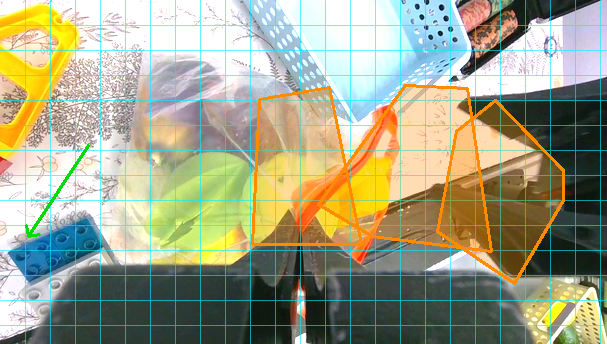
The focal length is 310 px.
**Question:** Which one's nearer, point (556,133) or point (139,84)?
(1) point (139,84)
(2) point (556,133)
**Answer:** 2

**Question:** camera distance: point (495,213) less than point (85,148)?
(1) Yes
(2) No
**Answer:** 1

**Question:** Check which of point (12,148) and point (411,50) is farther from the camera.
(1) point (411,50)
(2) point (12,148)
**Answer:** 1

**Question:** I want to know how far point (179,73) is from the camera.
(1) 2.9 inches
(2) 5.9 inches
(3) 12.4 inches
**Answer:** 3

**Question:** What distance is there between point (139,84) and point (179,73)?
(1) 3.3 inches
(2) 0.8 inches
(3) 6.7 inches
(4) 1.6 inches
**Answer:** 4

